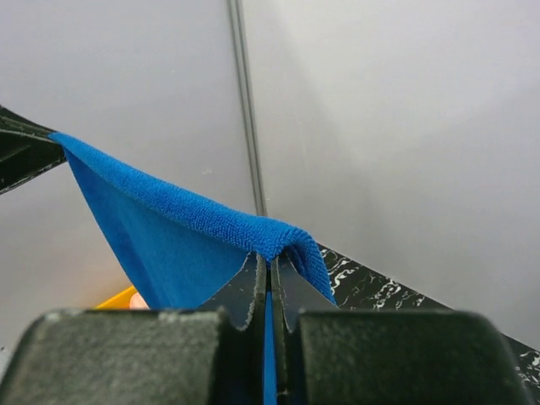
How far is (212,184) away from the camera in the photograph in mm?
1070

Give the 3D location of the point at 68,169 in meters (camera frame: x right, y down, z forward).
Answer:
(-0.465, -0.076, 0.766)

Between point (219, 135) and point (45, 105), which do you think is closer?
point (45, 105)

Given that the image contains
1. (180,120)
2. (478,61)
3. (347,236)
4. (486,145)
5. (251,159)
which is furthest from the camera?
(251,159)

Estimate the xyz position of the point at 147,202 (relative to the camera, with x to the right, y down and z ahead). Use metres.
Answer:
(-0.066, 0.000, 0.181)

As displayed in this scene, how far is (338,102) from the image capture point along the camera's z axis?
2.701 feet

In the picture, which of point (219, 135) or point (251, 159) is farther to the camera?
point (251, 159)

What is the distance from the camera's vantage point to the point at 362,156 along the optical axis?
0.841m

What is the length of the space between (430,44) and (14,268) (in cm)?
100.2

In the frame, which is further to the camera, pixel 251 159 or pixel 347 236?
pixel 251 159

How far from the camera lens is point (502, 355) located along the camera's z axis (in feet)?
0.102

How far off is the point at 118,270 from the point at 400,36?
90.5 centimetres

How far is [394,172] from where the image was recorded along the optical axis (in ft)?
2.613

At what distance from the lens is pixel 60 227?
2.608 ft

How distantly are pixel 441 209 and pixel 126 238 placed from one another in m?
0.701

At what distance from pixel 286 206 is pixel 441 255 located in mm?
525

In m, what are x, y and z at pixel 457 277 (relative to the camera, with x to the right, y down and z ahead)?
(0.458, 0.184, 0.804)

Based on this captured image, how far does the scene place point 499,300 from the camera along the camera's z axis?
2.462ft

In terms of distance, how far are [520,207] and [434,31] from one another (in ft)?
1.219

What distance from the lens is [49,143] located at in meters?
0.288

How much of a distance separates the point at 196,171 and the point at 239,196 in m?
0.205

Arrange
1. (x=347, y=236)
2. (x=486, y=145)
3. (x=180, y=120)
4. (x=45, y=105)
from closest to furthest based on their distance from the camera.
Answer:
1. (x=486, y=145)
2. (x=45, y=105)
3. (x=180, y=120)
4. (x=347, y=236)

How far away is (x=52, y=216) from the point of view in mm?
774
